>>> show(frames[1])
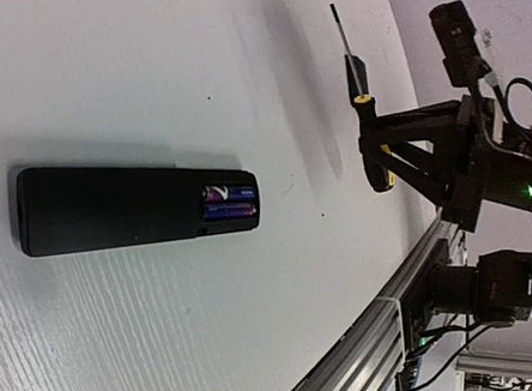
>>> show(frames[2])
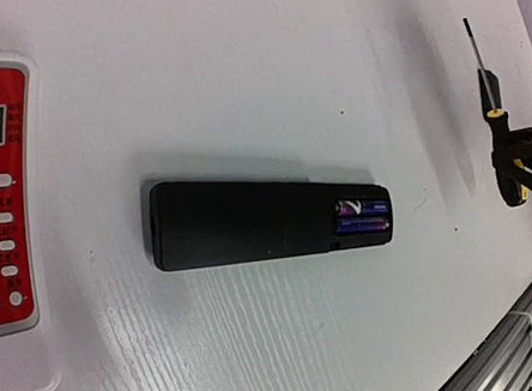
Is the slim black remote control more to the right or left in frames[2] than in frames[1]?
Right.
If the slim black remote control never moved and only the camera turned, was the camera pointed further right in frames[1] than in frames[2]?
Yes.
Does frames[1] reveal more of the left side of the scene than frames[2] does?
No.
